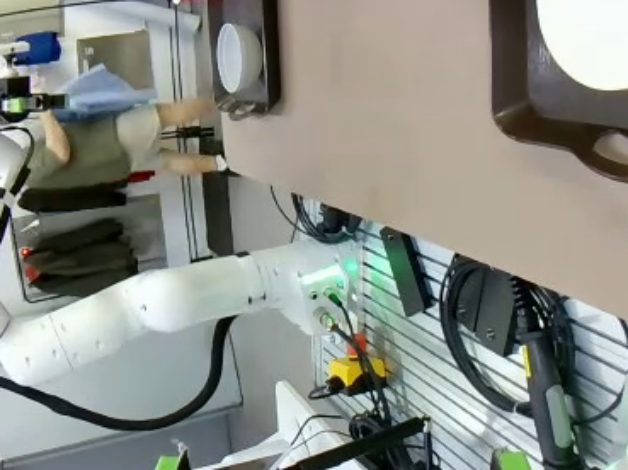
- What is the depth value of point (417, 375)?
- Approximately 38.3in.
- Estimate how far point (417, 375) lies from point (184, 33) in the physical scene.
- approx 151.0in
- How far is point (237, 45) located from point (359, 263)?
- It comes to 17.0in.
- Which lies at a shorter distance from the camera: point (570, 21) or point (359, 263)?
- Point (570, 21) is closest.
